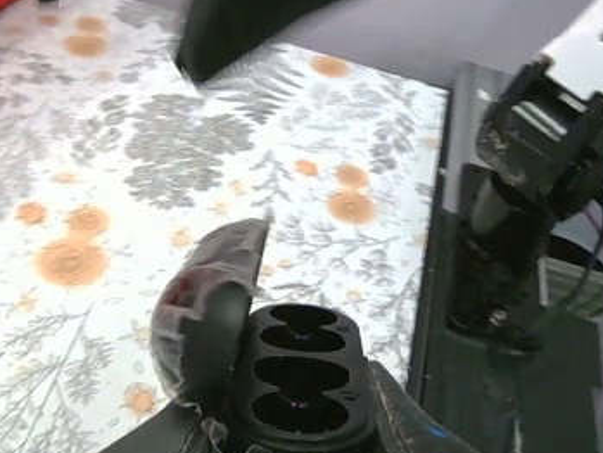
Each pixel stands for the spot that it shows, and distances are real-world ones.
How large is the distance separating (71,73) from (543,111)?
404 millimetres

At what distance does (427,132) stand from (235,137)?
18.8 centimetres

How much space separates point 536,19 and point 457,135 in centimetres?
17.1

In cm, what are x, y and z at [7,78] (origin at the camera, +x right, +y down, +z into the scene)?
(-25.1, -12.5, 59.2)

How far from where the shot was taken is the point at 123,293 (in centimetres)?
44.3

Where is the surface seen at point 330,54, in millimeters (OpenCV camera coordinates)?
(34, -193, 790)

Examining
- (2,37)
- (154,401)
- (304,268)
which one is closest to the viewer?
(154,401)

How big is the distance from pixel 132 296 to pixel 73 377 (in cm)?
7.1

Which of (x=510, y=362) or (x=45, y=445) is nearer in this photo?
(x=45, y=445)

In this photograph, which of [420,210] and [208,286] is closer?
[208,286]

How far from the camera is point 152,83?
627 millimetres

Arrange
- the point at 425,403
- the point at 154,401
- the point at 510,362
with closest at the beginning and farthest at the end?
the point at 154,401 < the point at 425,403 < the point at 510,362

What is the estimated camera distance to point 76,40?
658mm

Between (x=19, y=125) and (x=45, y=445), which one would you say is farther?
(x=19, y=125)

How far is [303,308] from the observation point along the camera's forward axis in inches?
5.26

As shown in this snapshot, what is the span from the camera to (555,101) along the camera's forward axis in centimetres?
43.3

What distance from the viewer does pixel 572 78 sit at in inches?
16.98

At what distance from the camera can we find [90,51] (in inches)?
25.49

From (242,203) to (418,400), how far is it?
206 millimetres

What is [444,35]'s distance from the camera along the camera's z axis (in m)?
0.749

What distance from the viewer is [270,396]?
108mm

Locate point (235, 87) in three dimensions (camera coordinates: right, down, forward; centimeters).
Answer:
(-6.1, -12.8, 64.9)

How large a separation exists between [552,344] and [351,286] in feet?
0.494
